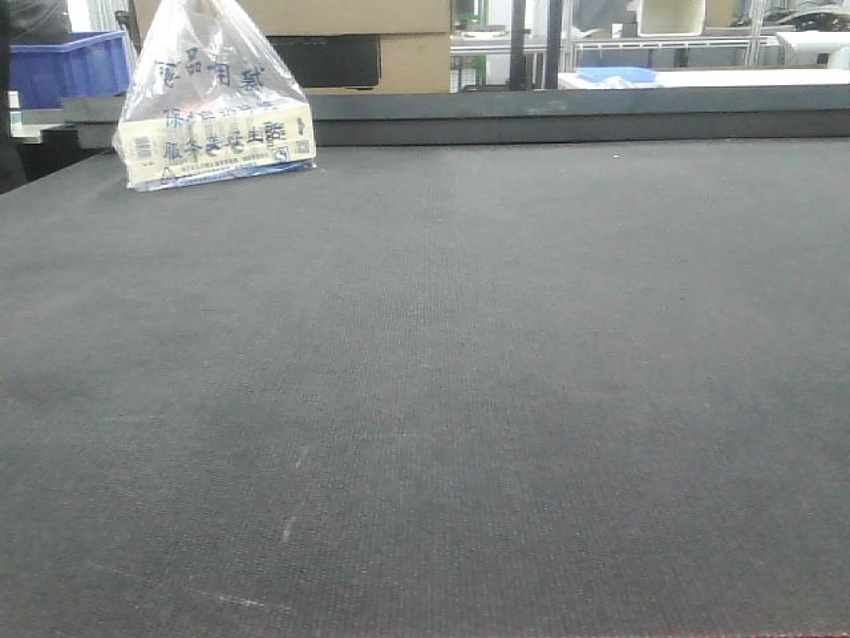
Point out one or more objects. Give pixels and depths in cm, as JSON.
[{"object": "blue plastic bin on left", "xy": [39, 72], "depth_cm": 168.6}, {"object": "dark grey raised ledge", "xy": [587, 113], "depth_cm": 100.9}, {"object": "black vertical poles", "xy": [517, 33], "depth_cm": 203.4}, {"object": "clear printed plastic bag", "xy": [203, 110], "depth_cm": 81.7}]
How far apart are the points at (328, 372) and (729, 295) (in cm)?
29.8
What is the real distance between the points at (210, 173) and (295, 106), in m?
0.144
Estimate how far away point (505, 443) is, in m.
0.318
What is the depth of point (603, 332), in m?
0.428
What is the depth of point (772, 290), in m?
0.485
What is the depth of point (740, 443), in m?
0.313
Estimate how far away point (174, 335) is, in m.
0.433
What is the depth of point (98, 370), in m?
0.392
